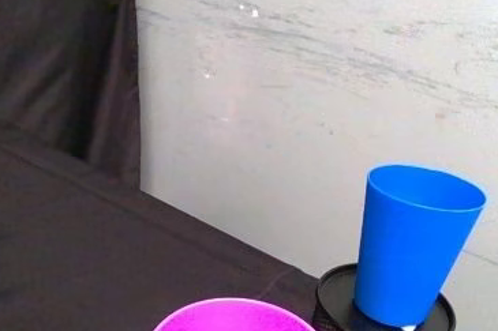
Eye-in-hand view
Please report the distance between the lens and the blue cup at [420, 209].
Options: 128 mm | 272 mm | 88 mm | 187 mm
272 mm
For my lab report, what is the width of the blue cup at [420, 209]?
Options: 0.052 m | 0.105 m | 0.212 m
0.052 m
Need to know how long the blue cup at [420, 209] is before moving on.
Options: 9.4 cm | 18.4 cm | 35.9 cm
9.4 cm
